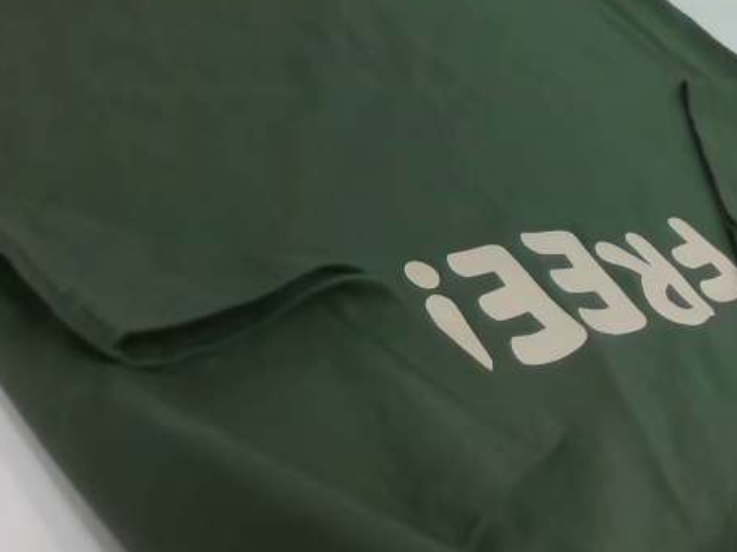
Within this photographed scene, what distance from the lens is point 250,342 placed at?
0.962 ft

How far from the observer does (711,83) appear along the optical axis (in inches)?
22.68

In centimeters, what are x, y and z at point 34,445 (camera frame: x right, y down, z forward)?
(-8.2, 4.2, 24.6)

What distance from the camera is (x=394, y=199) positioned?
37.8 centimetres

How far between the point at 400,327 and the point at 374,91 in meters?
0.144

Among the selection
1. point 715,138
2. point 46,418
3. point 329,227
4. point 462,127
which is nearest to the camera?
point 46,418

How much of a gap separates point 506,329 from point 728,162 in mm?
232

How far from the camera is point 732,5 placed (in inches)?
28.10

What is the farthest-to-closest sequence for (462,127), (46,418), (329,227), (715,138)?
1. (715,138)
2. (462,127)
3. (329,227)
4. (46,418)

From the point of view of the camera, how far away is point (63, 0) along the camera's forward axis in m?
0.384

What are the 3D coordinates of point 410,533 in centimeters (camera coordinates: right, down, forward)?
(1.1, 6.9, 26.3)

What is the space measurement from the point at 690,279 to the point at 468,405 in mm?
159

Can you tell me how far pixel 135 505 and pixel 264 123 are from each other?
0.180m

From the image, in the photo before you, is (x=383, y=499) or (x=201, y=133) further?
(x=201, y=133)

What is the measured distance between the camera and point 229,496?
9.79 inches

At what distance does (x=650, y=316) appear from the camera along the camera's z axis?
390 mm

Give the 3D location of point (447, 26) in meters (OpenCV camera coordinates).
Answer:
(0.040, -0.127, 0.503)

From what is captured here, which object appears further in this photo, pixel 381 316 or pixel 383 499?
pixel 381 316

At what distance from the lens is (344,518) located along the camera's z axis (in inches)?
10.12

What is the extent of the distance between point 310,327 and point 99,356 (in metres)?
0.067

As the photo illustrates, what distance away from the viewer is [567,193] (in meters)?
0.433

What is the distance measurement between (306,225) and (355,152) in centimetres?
5.7

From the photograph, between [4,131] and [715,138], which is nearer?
[4,131]
